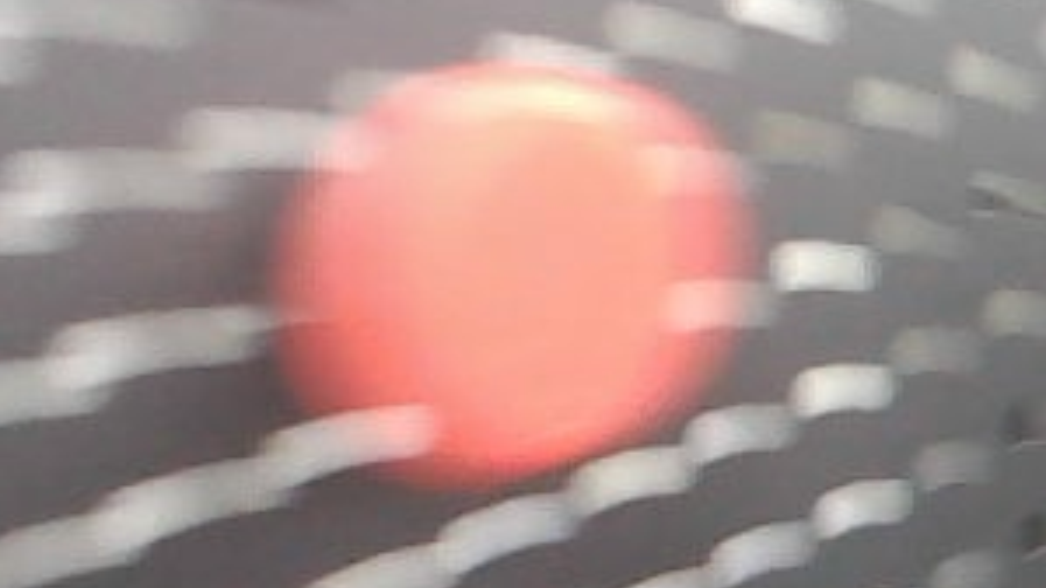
- depth at the red switch @ (516,246): 16.2cm
- the red switch @ (516,246) - width: 3.9cm
